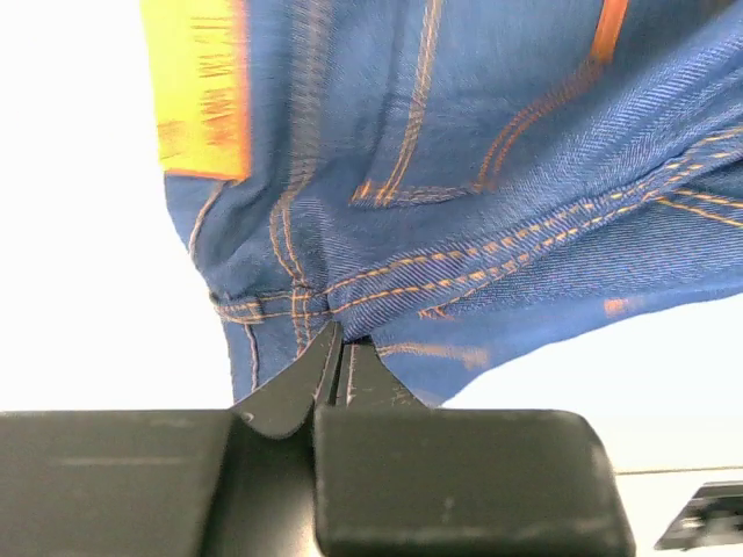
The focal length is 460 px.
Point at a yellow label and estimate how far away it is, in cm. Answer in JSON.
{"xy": [197, 87], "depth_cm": 17.6}
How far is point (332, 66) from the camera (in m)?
0.17
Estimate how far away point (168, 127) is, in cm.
18.4
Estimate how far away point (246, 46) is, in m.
0.17
